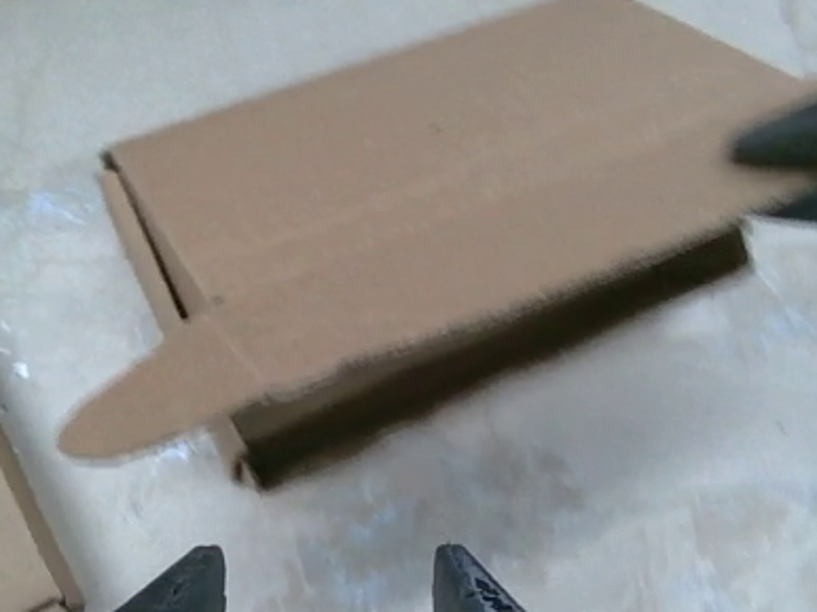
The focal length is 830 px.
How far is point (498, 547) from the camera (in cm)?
28.3
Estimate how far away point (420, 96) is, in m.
0.23
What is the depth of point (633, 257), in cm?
16.2
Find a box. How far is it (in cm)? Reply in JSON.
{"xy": [398, 227], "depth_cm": 19.1}
